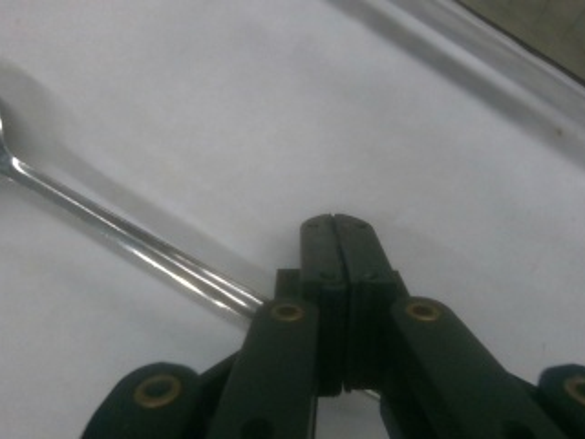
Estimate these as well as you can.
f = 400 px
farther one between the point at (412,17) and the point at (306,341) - The point at (412,17).
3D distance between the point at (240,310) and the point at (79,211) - 55 millimeters.
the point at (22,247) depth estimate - 113 millimeters.
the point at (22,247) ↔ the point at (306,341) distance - 95 millimeters.
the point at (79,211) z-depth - 115 millimeters.
